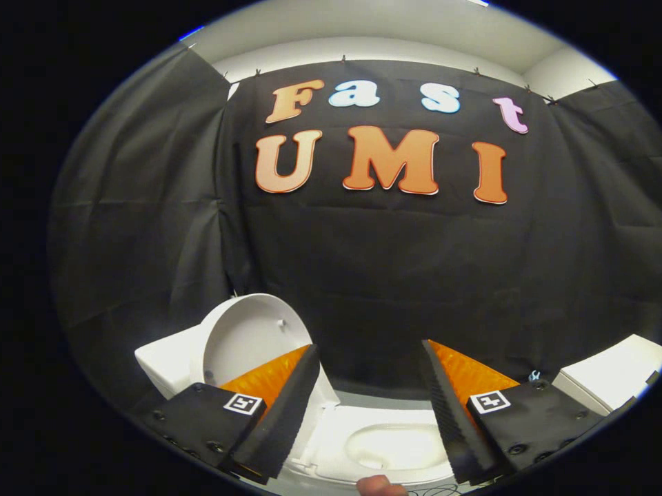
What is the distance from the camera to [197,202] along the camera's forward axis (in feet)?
3.28

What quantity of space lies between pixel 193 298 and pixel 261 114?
4.022 ft

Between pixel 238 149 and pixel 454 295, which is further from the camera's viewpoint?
pixel 238 149

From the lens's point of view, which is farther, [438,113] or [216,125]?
[216,125]

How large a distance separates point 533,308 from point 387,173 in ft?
3.60

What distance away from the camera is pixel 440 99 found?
2.563ft

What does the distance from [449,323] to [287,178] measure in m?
1.14

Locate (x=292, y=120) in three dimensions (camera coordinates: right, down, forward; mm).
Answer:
(-247, -785, 1006)

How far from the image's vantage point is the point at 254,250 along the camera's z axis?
3.844ft

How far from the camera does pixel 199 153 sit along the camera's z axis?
982 millimetres

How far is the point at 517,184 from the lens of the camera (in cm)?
73.1

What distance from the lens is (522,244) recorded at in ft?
2.47

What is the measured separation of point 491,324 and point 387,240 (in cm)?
73.8

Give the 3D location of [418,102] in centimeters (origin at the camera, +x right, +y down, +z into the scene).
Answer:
(38.8, -85.3, 81.8)

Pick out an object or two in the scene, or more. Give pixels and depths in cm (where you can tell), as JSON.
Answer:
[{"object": "person", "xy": [380, 488]}, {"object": "black cloth wall", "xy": [408, 275], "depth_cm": 94.0}, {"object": "white tank", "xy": [167, 364]}]

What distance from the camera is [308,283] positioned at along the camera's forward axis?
1.10 metres

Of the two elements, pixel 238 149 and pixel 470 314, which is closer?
pixel 470 314

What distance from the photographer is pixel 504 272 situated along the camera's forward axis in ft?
2.61
